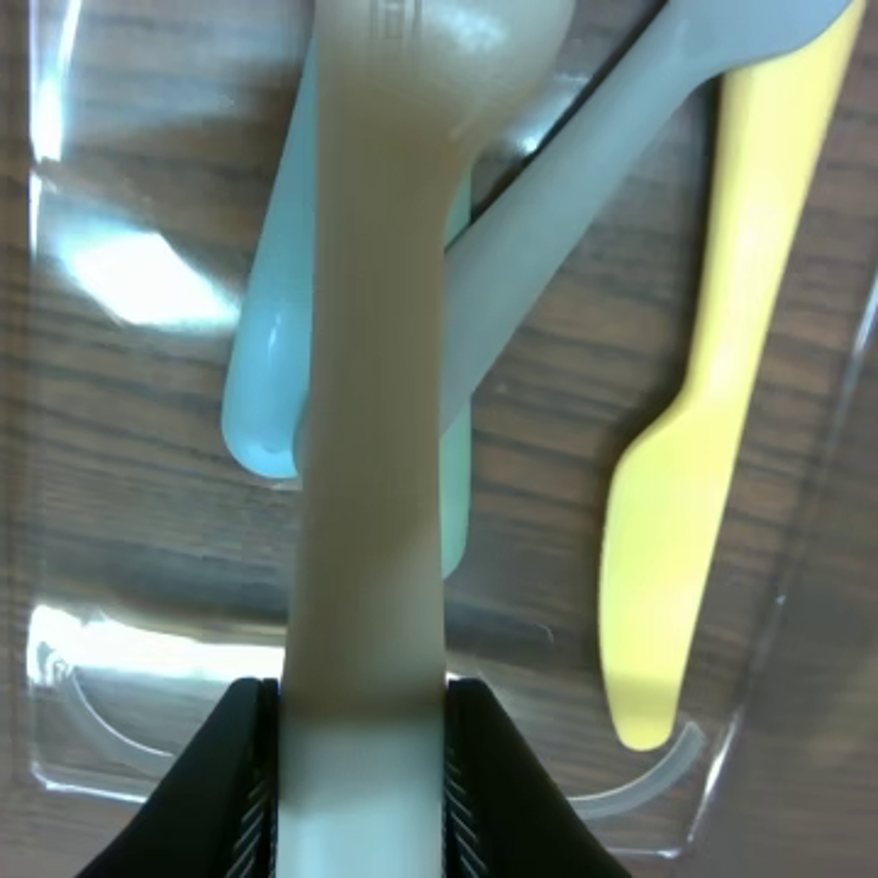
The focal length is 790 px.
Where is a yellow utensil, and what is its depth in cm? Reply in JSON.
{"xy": [779, 93], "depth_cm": 13.2}
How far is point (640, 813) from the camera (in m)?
0.189
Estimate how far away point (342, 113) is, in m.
0.128
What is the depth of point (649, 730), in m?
0.174
